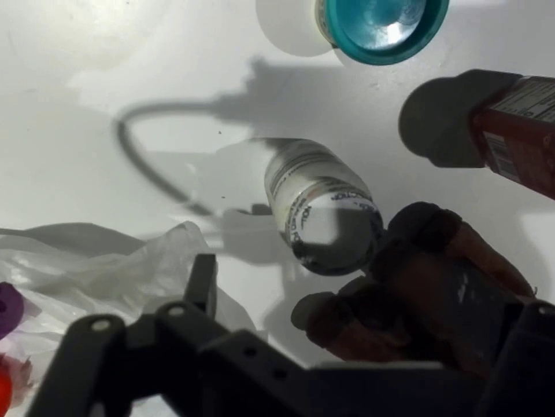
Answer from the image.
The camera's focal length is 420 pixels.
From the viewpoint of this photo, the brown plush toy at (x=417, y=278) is 24.4 cm away.
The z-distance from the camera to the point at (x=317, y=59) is 23.3 cm.
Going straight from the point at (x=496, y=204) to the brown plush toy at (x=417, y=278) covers 8.2 cm.
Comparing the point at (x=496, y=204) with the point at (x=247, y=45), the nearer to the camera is the point at (x=247, y=45).
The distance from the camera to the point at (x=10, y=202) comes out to 24.0 cm.
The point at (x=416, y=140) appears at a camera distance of 25.8 cm.
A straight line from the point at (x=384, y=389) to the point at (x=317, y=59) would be 18.5 cm long.
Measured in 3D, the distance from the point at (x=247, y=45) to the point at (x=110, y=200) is 11.9 cm.
